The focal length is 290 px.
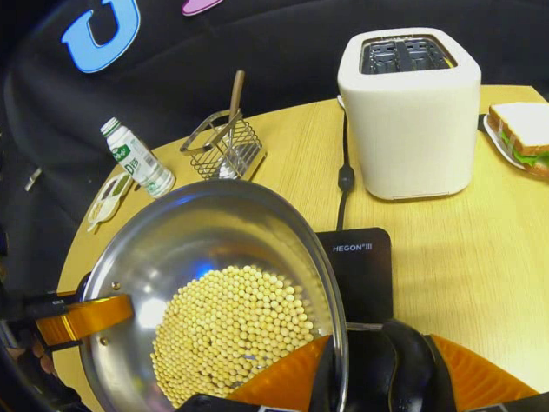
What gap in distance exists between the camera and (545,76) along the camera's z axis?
400 mm

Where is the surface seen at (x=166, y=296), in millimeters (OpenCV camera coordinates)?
(-121, 100, 264)

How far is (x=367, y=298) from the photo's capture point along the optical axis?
7.41 inches

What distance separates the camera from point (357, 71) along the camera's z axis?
203 mm

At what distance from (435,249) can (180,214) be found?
0.245 meters

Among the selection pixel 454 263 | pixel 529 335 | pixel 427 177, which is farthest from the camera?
pixel 427 177

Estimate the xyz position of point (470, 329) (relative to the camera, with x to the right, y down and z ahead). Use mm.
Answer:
(151, 119, 166)

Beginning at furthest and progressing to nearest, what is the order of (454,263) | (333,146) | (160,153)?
(160,153), (333,146), (454,263)

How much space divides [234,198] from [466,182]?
0.751 feet

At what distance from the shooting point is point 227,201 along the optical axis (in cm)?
22.1

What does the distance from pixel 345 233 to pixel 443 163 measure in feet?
0.391

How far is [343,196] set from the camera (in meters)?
0.309

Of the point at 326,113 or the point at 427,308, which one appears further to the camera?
the point at 326,113

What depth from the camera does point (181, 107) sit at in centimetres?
74.3

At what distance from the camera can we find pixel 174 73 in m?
0.651

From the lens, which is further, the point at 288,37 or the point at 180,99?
the point at 180,99

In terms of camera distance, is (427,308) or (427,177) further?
(427,177)

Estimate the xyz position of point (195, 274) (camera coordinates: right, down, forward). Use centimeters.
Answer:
(-8.2, 7.2, 26.5)

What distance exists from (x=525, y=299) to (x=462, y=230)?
0.335ft

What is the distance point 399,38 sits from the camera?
26.1 cm

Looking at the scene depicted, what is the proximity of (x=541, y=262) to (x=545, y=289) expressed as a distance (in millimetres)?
33

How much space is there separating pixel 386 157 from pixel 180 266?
0.763 ft

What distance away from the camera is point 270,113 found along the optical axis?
23.34 inches
